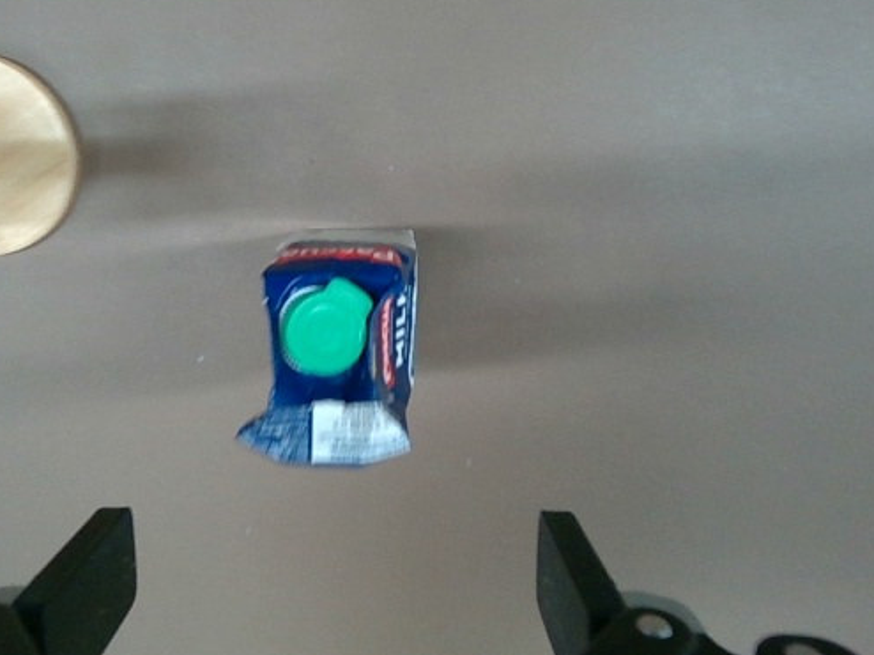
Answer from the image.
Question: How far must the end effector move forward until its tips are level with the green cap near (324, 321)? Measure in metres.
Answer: 0.091

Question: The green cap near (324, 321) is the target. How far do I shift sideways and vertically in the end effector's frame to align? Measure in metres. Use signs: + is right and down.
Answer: (-0.010, -0.044)

